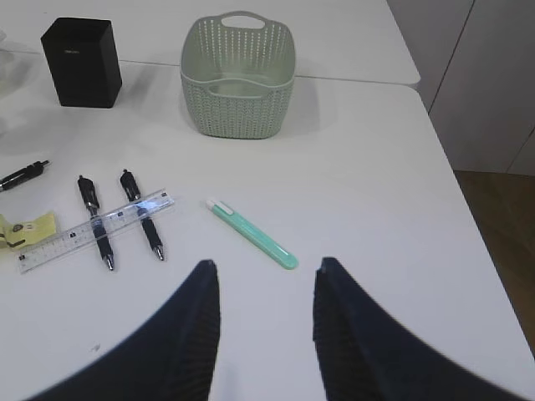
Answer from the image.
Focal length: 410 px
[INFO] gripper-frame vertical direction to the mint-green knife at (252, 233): down
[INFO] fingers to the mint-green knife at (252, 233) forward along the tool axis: 0.283 metres
